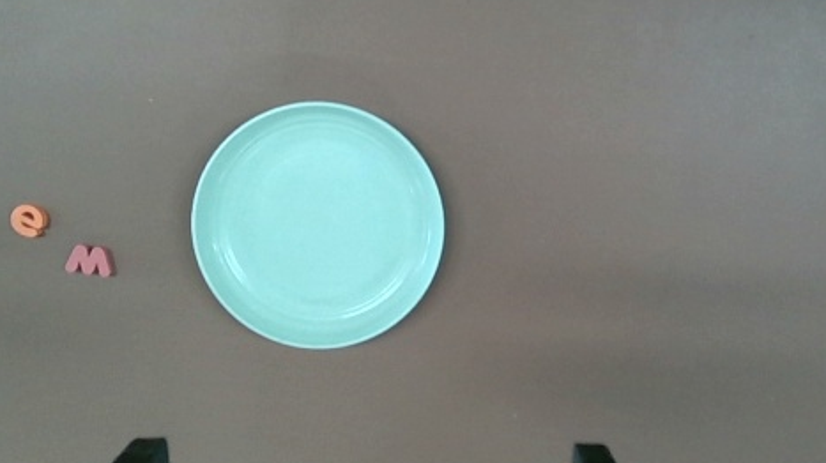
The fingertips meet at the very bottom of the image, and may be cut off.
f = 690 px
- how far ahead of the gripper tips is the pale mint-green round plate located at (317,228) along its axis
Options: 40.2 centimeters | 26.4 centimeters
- 40.2 centimeters
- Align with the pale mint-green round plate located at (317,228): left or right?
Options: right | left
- left
